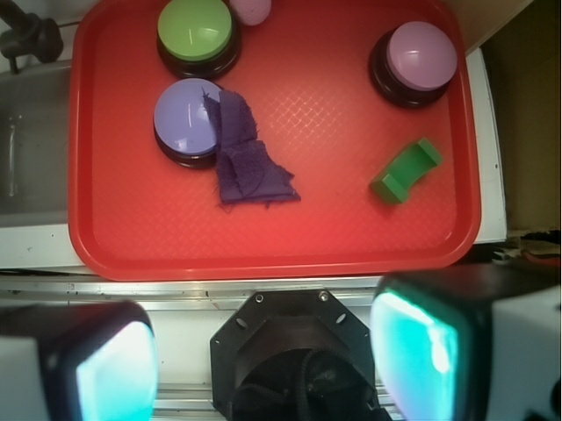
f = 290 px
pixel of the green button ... (x=196, y=32)
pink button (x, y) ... (x=417, y=60)
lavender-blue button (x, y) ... (x=187, y=118)
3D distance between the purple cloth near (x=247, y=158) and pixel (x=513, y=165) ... 28.3 centimeters.
